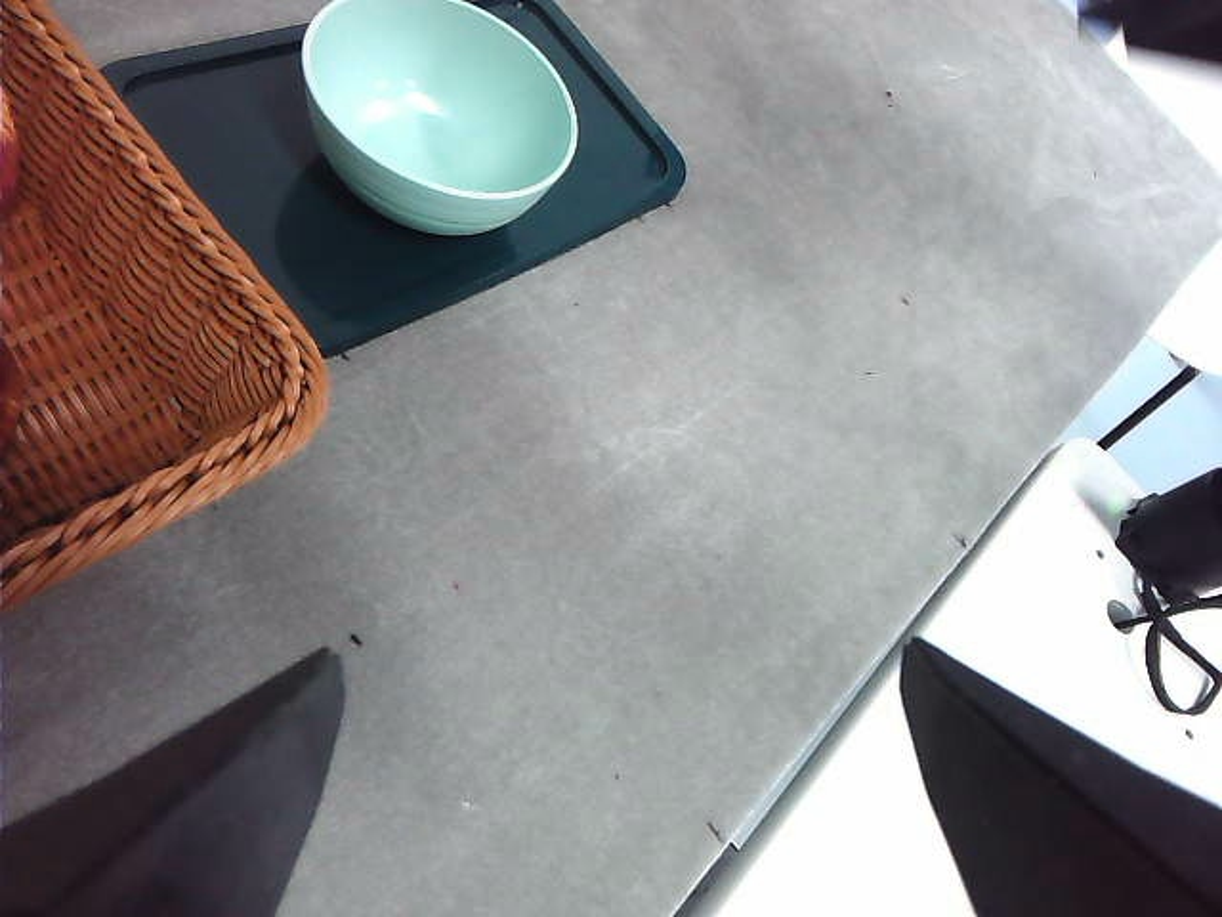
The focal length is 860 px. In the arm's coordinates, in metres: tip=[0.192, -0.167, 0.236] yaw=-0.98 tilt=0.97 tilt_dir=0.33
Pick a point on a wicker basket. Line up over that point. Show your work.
Wicker basket: pixel (176, 381)
Where the gripper would land: (407, 868)
Error right in the image ≈ -0.108 m
Error up in the image ≈ 0.155 m
Image right, in the arm's axes = (cos(yaw), sin(yaw)) = (cos(-0.98), sin(-0.98)) = (0.557, -0.830)
Image up, in the arm's axes = (-sin(yaw), cos(yaw)) = (0.830, 0.557)
Move = error right · image right + error up · image up = -0.108 · (0.557, -0.830) + 0.155 · (0.830, 0.557) = (0.068, 0.176) m
New position = tip + move = (0.192, -0.167) + (0.068, 0.176) = (0.260, 0.009) m
Length of the move = √(0.068² + 0.176²) = 0.189 m
Lined up before the move (within 0.02 m)? 0.189 ≥ 0.02, so no
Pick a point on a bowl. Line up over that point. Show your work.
Bowl: pixel (443, 115)
Where the gripper would land: (407, 868)
Error right in the image ≈ -0.030 m (as if seen from straight overhead; perspective puts the point's pixel right of the landing spot)
Error up in the image ≈ 0.342 m
Image right, in the arm's axes = (cos(yaw), sin(yaw)) = (cos(-0.98), sin(-0.98)) = (0.557, -0.830)
Image up, in the arm's axes = (-sin(yaw), cos(yaw)) = (0.830, 0.557)
Move = error right · image right + error up · image up = -0.030 · (0.557, -0.830) + 0.342 · (0.830, 0.557) = (0.267, 0.215) m
New position = tip + move = (0.192, -0.167) + (0.267, 0.215) = (0.459, 0.048) m
Length of the move = √(0.267² + 0.215²) = 0.343 m
Lined up before the move (within 0.02 m)? 0.343 ≥ 0.02, so no
